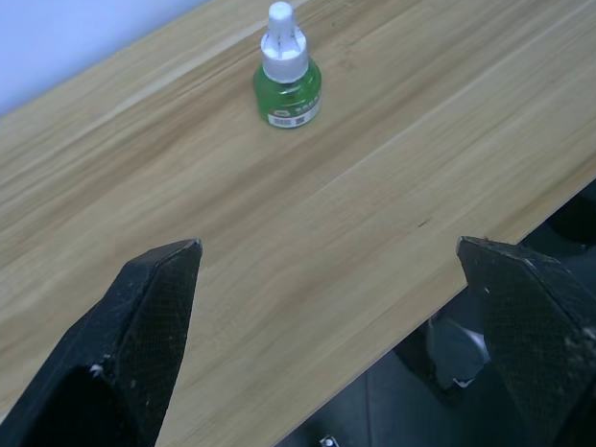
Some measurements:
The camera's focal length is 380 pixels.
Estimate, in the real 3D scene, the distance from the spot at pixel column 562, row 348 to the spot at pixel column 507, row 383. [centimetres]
Just about 1.8 centimetres.
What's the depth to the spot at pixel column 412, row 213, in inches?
About 9.1 inches from the camera.
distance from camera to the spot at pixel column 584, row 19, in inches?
It's roughly 10.7 inches from the lens.
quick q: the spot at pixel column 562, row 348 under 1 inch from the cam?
no
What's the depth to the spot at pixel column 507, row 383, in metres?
I'd say 0.076 metres.
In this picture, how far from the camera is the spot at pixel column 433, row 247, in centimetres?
About 22.4 centimetres from the camera.
